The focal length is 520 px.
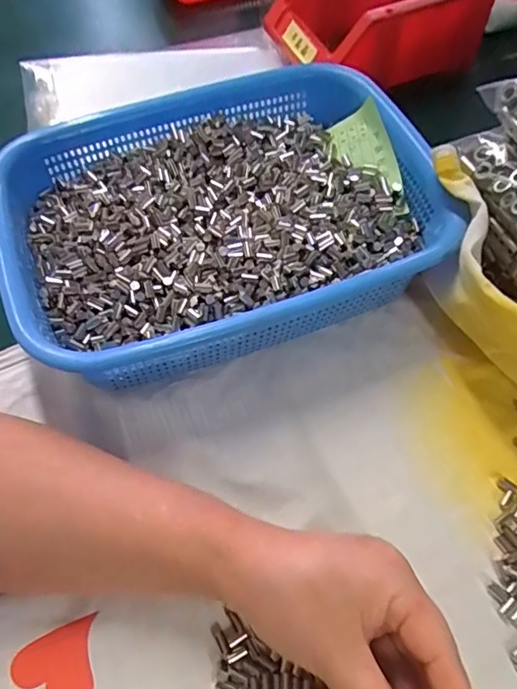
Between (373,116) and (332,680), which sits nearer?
(332,680)

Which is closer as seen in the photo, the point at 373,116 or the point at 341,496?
the point at 341,496

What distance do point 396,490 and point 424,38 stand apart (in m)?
0.38

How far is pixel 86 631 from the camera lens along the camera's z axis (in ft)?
0.87

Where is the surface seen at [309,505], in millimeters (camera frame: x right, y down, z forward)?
(30, 94, 299)

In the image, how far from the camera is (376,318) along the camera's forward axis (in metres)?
0.37

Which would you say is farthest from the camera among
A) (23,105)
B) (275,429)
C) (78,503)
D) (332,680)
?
(23,105)

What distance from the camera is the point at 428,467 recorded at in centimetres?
31.4

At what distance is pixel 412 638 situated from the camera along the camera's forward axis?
0.705 ft

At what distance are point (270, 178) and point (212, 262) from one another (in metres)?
0.09

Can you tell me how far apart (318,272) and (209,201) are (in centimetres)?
9.6

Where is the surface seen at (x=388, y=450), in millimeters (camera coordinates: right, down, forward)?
(79, 65, 317)

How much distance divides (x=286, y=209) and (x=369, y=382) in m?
0.13

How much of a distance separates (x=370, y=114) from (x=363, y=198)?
0.237 feet

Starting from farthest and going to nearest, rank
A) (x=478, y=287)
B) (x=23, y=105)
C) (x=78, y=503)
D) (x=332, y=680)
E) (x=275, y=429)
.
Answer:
(x=23, y=105)
(x=275, y=429)
(x=478, y=287)
(x=78, y=503)
(x=332, y=680)

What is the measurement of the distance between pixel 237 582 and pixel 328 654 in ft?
0.16

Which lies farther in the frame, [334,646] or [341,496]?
[341,496]

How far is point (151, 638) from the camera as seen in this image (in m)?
0.27

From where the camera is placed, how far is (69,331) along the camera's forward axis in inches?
12.63

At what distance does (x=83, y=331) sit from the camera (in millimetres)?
318

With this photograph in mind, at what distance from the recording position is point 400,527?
29.7 centimetres

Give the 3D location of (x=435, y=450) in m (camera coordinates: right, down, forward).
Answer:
(0.108, 0.066, 0.319)

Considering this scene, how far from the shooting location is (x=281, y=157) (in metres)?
0.39
